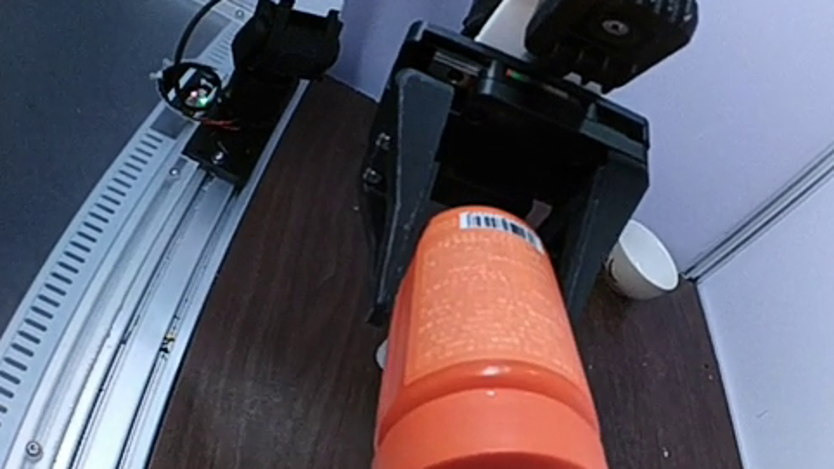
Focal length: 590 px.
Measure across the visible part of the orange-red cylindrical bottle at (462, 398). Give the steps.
Real span ≈ 4.7 cm
Edge pixels: (379, 398), (590, 398)
Apparent span = 590 − 379 = 211 px
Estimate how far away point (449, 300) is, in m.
0.141
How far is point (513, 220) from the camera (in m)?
0.183
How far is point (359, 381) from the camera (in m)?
0.470
